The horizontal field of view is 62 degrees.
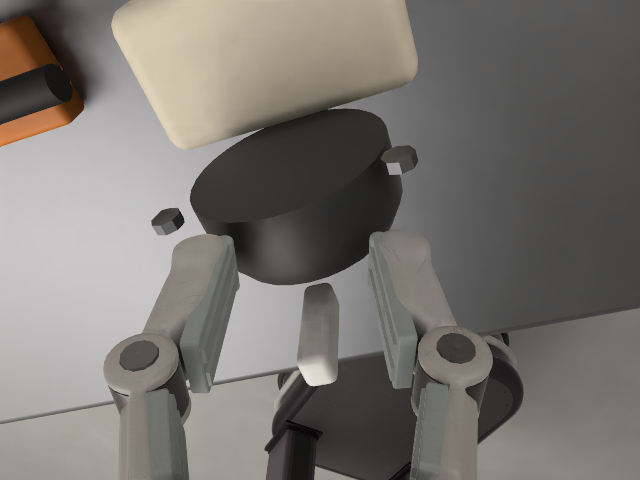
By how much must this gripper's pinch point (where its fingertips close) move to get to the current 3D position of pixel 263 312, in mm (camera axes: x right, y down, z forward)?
(-34, 39, 239)

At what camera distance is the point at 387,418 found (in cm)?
125.9

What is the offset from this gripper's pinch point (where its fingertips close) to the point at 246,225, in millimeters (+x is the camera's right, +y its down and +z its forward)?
(-13, -14, 3)

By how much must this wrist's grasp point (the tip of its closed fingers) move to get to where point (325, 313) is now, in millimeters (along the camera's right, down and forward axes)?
(5, 8, 13)

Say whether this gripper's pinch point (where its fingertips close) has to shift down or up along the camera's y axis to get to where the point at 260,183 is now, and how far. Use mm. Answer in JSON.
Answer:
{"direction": "up", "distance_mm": 25}

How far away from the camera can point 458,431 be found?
0.264 ft

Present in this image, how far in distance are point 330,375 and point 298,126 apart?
7.4cm

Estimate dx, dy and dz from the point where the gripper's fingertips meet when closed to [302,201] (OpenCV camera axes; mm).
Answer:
(0, -19, 1)

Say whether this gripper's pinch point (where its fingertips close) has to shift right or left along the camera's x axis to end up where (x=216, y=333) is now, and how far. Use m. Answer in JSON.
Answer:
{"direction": "left", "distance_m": 0.017}

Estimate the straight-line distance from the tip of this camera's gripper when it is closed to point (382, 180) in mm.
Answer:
33

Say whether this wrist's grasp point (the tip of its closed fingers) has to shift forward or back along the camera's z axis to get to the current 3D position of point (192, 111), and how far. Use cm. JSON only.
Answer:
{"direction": "forward", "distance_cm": 3.7}

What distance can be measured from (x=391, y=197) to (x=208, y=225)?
0.05m

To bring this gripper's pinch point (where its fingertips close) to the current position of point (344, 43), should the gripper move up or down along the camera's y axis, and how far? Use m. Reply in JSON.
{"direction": "up", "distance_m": 0.063}

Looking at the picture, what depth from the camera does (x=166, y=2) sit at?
140mm

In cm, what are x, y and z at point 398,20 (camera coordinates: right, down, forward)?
(2.1, -5.8, 14.0)

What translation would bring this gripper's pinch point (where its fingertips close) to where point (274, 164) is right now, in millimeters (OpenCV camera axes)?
(-8, -31, 22)

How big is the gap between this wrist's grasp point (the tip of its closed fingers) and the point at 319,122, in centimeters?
5.7

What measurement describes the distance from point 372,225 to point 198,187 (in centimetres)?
5.0

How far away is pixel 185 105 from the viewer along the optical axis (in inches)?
6.13

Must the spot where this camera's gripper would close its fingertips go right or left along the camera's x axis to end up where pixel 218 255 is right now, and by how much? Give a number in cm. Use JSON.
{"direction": "left", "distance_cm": 1.8}
